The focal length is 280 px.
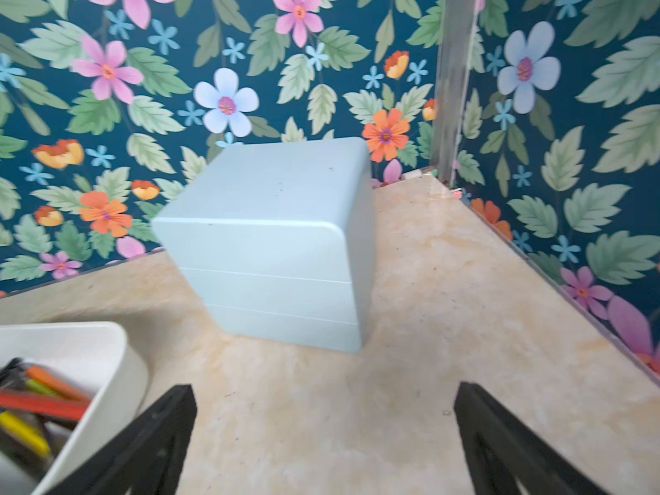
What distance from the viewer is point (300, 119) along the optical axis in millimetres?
432

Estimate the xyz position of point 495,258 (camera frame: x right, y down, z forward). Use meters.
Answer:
(0.206, 0.013, 0.365)

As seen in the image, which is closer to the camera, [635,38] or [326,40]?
[635,38]

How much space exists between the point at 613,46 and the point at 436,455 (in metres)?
0.359

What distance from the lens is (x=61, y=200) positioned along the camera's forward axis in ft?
1.357

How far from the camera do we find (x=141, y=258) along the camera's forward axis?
1.561 feet

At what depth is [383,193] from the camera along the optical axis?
0.498m

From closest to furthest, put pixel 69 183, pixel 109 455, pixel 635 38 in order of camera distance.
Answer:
pixel 109 455
pixel 635 38
pixel 69 183

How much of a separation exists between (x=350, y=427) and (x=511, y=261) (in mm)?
266

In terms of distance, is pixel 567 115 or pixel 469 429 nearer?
pixel 469 429

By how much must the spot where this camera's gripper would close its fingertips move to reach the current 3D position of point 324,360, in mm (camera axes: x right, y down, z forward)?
(-1, 62, 199)

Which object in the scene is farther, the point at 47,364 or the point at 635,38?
the point at 47,364

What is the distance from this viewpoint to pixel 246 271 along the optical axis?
0.792 ft

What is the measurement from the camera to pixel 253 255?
0.736 ft

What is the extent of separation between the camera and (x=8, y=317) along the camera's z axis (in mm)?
410

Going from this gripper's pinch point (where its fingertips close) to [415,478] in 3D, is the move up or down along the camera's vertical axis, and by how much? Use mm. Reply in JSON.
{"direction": "down", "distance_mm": 116}

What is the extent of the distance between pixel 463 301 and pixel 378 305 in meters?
0.095

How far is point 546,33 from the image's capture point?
12.11 inches

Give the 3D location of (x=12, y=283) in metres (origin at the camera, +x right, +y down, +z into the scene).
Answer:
(-0.570, 0.060, 0.463)

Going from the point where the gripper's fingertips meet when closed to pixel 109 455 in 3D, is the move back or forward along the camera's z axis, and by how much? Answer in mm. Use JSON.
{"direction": "back", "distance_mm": 35}

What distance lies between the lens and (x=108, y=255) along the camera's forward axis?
483 millimetres

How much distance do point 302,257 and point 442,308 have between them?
19.1 cm

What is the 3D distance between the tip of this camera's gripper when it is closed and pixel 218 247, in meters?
0.166

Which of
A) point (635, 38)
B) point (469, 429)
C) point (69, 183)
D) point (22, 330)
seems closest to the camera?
point (469, 429)

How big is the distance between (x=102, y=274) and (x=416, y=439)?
1.685 feet

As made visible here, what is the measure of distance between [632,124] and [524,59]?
139mm

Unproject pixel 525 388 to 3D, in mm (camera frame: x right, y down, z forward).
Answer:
(170, 115, 257)
